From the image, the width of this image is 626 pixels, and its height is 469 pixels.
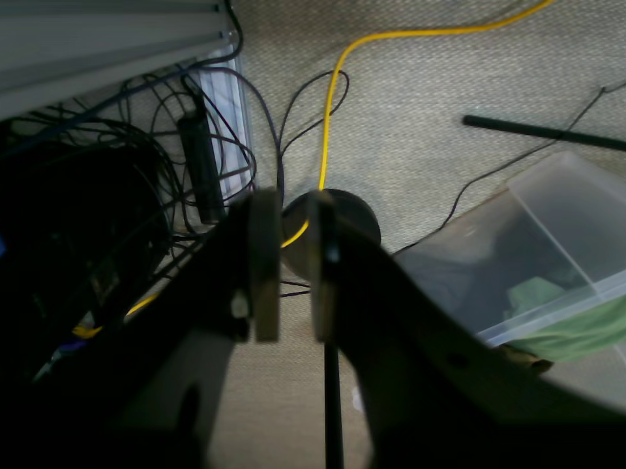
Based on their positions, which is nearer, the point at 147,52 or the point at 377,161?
the point at 147,52

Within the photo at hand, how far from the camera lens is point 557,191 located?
2.004ft

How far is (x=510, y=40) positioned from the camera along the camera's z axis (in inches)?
22.08

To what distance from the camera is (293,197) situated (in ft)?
2.304

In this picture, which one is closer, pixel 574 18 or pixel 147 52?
pixel 147 52

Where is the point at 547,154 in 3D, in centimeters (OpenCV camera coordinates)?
(41.4, -14.3, 65.9)

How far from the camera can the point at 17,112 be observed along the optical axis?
158 mm

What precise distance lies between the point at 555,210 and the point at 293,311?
1.879ft

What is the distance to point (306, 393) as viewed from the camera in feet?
3.534

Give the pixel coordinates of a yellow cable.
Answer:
[327,109]

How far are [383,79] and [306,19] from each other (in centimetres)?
15.1

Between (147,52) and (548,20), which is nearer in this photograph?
(147,52)

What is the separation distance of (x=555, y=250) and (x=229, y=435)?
114.7cm

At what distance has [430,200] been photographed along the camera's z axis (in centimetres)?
71.0

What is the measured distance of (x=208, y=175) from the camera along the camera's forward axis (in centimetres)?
63.5

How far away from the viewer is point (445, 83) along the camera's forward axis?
0.593m

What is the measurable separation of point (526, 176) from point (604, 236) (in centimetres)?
20.5

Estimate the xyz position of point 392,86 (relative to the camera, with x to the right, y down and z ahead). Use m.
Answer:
(0.128, -0.243, 0.594)
